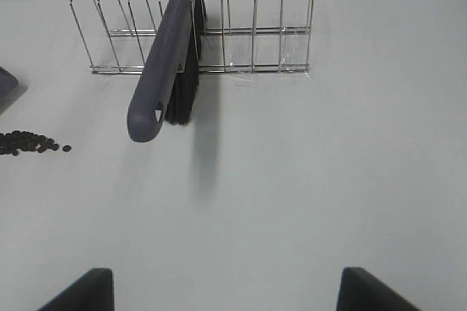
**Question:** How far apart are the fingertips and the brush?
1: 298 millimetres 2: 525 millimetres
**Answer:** 1

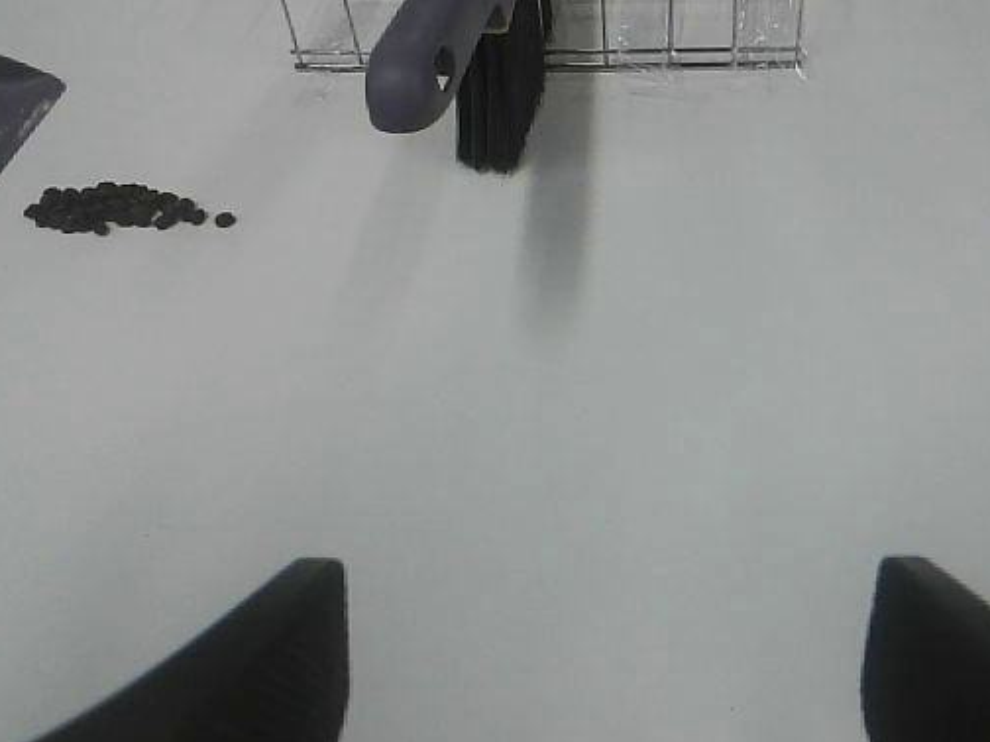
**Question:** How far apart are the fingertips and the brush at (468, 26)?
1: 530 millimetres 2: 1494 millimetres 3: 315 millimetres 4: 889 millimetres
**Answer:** 3

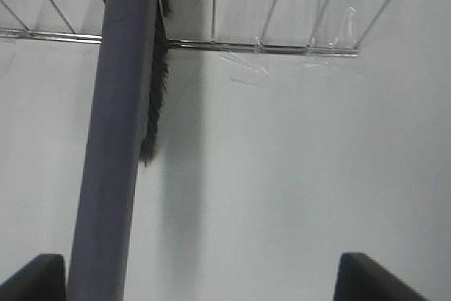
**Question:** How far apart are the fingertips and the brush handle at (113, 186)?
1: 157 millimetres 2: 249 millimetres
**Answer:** 1

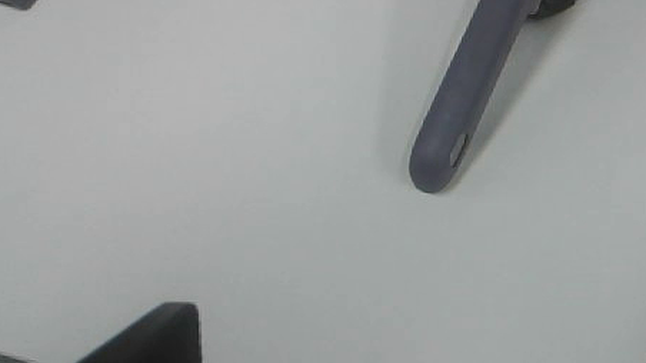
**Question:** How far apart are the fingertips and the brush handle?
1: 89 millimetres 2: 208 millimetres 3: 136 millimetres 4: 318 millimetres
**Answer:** 4

